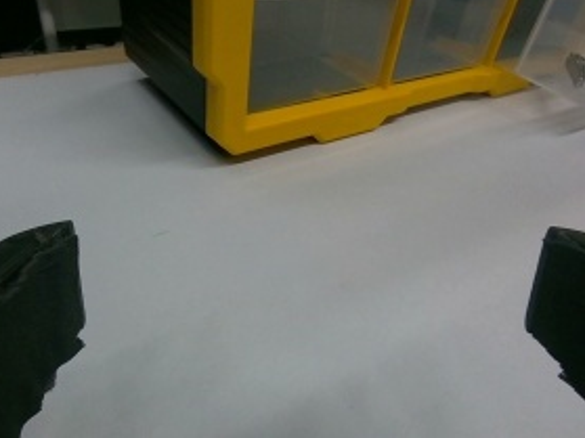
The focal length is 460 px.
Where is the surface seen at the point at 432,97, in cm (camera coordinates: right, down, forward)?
(10.6, -9.2, 35.4)

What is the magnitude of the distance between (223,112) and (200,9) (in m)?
0.052

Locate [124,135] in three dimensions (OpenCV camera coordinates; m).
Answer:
(-0.108, -0.054, 0.285)

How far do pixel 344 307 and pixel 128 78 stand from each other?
0.862 ft

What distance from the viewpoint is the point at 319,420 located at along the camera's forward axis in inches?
6.12

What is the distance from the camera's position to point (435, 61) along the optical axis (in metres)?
0.349

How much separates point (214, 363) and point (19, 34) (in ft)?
5.702

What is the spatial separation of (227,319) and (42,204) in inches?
4.65

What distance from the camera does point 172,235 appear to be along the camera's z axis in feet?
0.714

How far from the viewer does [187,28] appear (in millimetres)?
238

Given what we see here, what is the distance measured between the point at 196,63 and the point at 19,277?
0.612 ft

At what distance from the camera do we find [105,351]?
16.4 cm

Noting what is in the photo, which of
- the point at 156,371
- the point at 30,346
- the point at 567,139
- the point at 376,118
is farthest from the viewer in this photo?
the point at 567,139

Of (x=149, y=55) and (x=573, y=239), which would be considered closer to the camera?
(x=573, y=239)

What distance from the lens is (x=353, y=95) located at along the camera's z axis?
31.0cm

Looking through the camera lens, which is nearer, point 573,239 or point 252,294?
point 573,239

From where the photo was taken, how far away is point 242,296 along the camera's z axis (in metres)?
0.194

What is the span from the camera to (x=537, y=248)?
244mm

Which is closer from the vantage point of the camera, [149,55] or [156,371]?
[156,371]

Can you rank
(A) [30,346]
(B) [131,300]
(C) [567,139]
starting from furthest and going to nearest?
(C) [567,139], (B) [131,300], (A) [30,346]

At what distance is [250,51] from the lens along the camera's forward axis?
23.1 cm

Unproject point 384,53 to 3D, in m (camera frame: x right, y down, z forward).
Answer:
(0.061, -0.111, 0.310)

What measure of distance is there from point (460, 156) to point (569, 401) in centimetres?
17.9
